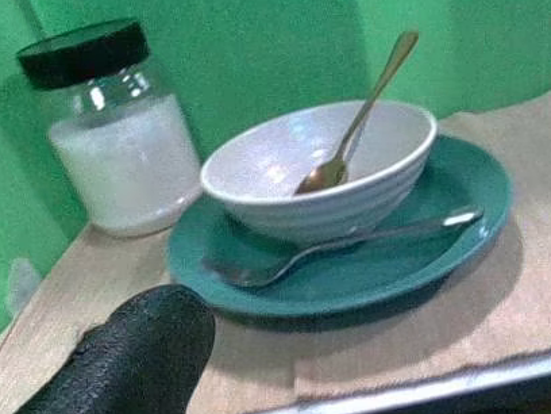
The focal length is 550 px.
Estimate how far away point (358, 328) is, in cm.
28.5
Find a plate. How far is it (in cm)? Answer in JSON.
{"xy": [366, 275], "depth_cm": 31.8}
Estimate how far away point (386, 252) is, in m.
0.328
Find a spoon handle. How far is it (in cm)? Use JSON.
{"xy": [403, 45], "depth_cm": 42.1}
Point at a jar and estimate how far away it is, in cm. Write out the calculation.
Position in the image: (118, 133)
Endpoints: (57, 152), (177, 104)
Size in the image = sqrt((177 - 57)^2 + (152 - 104)^2) = 129 px
True size ≈ 9.8 cm
Distance from the camera = focal length * true size / size in the image = 550 * 9.8 / 129 = 41.8 cm
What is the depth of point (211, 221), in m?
0.378
